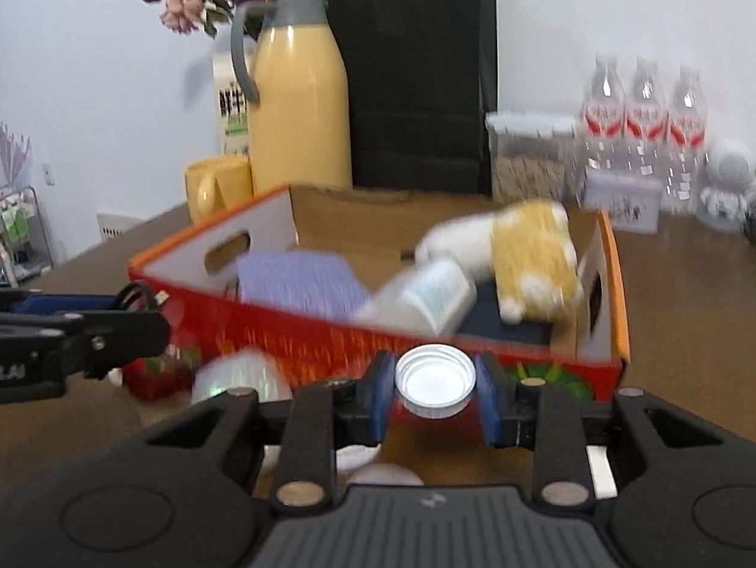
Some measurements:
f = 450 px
[INFO] camera range to the white cap at pixel x=435, y=374: 5.0 in
[INFO] the white-and-yellow plush toy at pixel x=532, y=251 breadth: 2.2 in
[INFO] the black paper bag distance from lens: 22.1 in
[INFO] nearer to lens (the white bottle at pixel x=687, y=108 / the white-and-yellow plush toy at pixel x=532, y=251): the white-and-yellow plush toy
